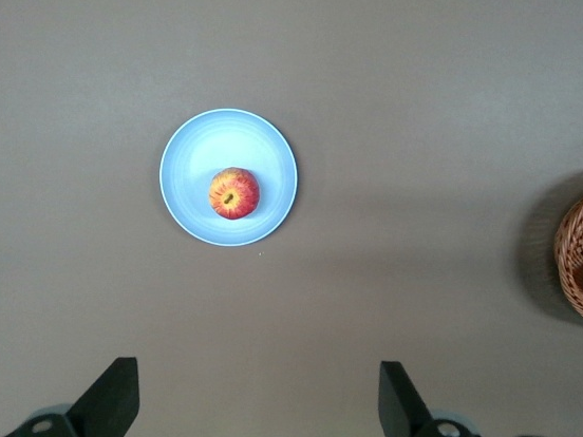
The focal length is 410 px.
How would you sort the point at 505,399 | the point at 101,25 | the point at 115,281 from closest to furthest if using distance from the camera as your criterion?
the point at 101,25, the point at 115,281, the point at 505,399

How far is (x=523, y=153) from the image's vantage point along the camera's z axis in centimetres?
62.0

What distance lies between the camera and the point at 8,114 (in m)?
0.598

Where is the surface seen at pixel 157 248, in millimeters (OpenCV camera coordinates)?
(-209, 47, 635)

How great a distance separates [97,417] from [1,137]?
2.107 ft

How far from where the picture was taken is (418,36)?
1.936 feet

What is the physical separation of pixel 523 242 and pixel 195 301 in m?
0.526

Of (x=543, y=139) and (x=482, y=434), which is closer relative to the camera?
(x=543, y=139)

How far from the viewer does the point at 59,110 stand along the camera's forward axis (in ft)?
1.963

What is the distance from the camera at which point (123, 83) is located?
1.948 feet

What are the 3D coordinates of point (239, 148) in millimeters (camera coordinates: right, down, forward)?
(-77, -103, 604)

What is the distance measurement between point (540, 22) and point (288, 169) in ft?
1.355

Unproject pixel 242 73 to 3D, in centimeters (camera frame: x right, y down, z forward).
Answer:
(-7.1, -20.9, 59.4)

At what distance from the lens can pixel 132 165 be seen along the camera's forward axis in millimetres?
613

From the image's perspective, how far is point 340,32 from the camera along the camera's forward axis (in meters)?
0.587

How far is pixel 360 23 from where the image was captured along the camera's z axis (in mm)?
586

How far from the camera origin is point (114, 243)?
633 mm

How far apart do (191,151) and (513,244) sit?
51.7 centimetres

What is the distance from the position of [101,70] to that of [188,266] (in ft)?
1.035

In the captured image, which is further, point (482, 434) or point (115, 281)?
point (482, 434)

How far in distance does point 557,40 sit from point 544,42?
0.018 metres

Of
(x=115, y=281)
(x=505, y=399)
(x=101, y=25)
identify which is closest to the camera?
(x=101, y=25)

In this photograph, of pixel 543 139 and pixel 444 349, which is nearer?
pixel 543 139
